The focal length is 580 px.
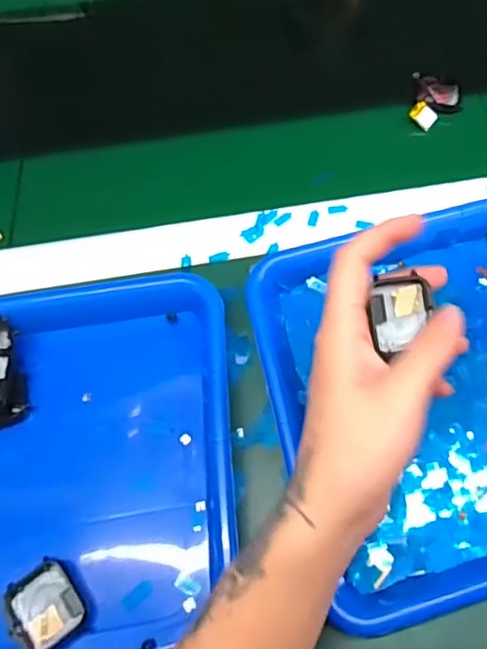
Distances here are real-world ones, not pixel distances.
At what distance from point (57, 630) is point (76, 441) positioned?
0.111 m

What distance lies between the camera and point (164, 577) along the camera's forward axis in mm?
364

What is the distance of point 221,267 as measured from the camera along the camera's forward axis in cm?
45.4

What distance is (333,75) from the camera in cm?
104.5

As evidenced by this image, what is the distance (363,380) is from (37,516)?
24.7 cm

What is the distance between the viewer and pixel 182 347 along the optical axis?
436mm

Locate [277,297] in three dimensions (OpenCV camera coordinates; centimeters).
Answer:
(2.9, -2.0, 41.2)

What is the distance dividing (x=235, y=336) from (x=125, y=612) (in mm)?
183

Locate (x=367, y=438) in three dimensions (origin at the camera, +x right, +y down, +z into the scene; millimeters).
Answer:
(56, 49, 245)

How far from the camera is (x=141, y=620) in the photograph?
36.4 centimetres

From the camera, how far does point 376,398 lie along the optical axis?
0.831ft

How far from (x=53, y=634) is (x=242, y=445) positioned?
14.4 centimetres

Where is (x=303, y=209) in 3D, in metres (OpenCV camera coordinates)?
(0.054, -0.094, 0.463)

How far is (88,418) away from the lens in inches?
16.82

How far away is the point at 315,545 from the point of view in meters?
0.252

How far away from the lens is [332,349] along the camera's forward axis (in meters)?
0.268
